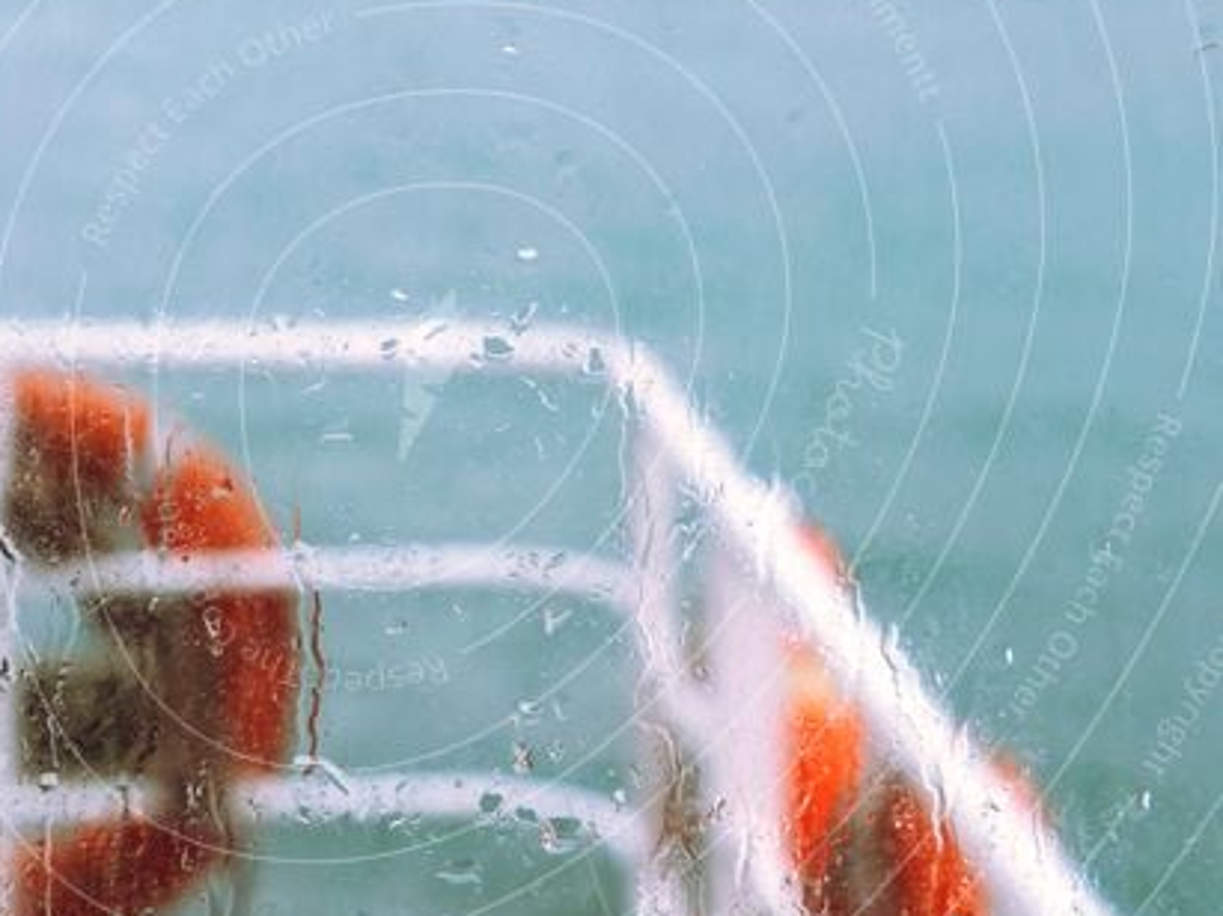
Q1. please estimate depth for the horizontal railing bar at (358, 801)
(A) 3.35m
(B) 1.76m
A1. (A)

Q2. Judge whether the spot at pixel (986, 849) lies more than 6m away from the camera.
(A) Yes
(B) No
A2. (B)

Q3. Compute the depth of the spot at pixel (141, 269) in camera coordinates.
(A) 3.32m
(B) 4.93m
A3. (A)

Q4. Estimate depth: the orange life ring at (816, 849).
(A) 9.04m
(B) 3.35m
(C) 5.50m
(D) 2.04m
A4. (B)

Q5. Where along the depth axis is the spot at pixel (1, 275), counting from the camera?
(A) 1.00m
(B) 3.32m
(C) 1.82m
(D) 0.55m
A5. (B)

